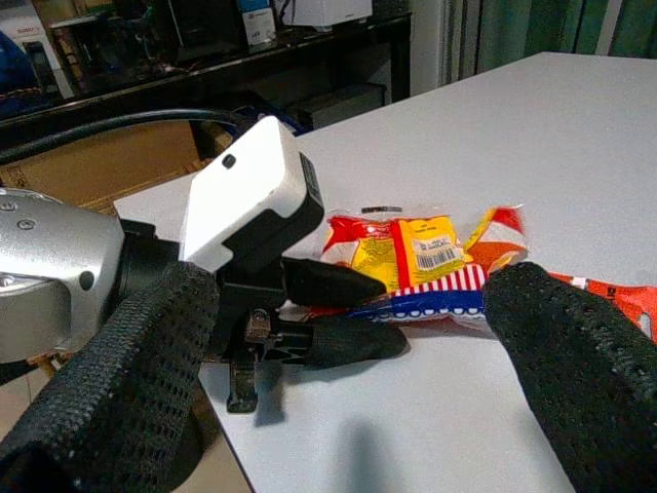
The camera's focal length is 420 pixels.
The range from the camera to the surface at <515, 473> is 15.7 cm.
The depth of the surface at <572, 294> is 7.5 cm.
Measured in 3D, the distance from the surface at <192, 302> to the surface at <497, 203> is 26.8 cm.
The image puts the surface at <497, 203> at a depth of 30.2 cm.
The camera sees the surface at <192, 302> at a depth of 8.7 cm.
The surface at <290, 440> lies at roughly 18.3 cm from the camera.
The surface at <235, 38> has a depth from the camera of 101.4 cm.
From where the picture was taken, the surface at <415, 403> is about 18.7 cm away.
